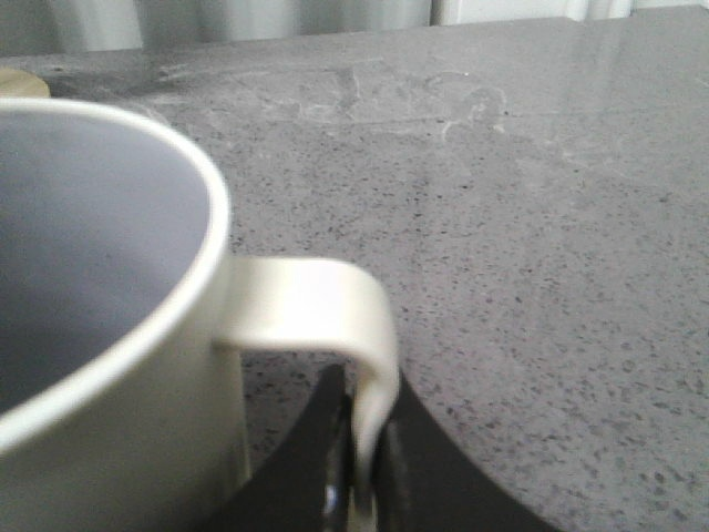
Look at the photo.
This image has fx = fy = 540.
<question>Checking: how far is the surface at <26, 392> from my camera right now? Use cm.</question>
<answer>Depth: 13 cm.</answer>
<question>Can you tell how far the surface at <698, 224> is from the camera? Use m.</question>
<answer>The depth is 0.26 m.</answer>
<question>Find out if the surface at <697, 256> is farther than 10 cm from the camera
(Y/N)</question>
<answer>Y</answer>
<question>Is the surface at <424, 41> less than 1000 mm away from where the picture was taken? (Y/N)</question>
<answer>Y</answer>
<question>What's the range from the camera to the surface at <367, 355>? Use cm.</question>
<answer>8 cm from the camera.</answer>
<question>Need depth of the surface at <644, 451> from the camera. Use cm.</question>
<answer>It's 16 cm away.</answer>
